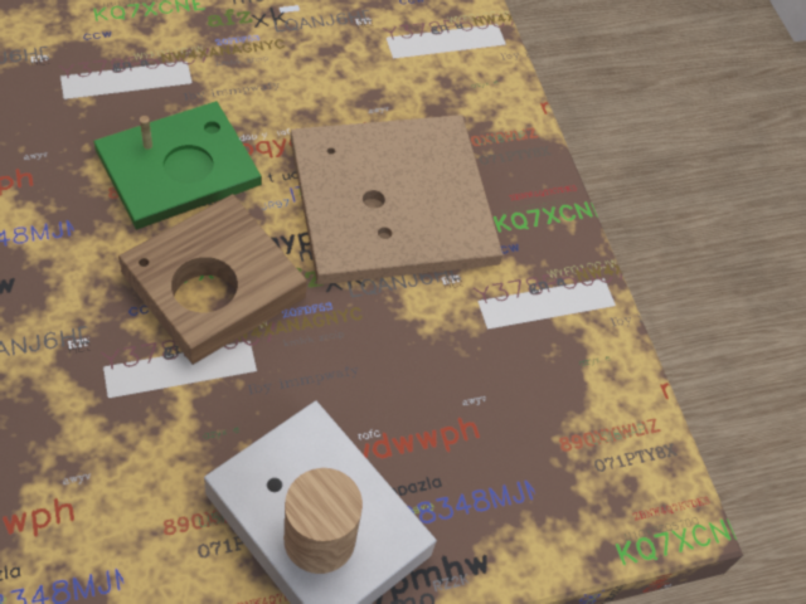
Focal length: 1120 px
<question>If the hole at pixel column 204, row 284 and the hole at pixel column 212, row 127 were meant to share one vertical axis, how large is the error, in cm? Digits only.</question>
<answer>10.4</answer>
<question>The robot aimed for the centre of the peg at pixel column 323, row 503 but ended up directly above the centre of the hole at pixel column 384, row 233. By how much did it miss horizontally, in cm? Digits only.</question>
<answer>16.8</answer>
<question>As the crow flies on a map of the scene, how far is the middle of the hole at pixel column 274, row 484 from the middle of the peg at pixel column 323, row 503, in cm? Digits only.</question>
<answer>3.1</answer>
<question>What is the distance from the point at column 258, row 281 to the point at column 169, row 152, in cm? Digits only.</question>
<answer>9.7</answer>
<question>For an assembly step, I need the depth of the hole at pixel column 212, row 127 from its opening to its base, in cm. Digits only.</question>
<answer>0.4</answer>
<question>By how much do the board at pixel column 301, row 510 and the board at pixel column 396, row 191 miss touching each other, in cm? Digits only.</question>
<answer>7.4</answer>
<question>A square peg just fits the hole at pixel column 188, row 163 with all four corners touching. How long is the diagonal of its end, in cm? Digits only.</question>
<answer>2.6</answer>
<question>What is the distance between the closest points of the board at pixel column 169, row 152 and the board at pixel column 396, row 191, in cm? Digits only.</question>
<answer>1.9</answer>
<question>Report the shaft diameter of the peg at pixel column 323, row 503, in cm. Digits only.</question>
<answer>3.0</answer>
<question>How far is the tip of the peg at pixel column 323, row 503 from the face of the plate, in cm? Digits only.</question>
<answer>3.9</answer>
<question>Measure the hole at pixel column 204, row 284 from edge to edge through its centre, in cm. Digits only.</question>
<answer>3.1</answer>
